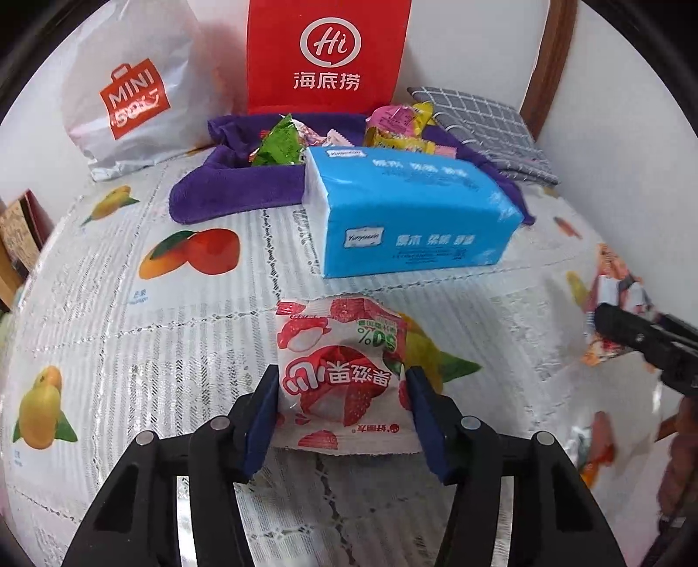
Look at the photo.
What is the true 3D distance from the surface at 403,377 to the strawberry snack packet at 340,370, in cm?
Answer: 2.8 cm.
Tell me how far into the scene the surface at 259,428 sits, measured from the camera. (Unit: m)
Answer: 0.079 m.
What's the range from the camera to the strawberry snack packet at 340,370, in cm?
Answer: 10.4 cm.
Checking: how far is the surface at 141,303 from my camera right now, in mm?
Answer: 142 mm.
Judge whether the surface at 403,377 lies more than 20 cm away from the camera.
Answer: No.
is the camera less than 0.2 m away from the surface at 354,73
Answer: No.
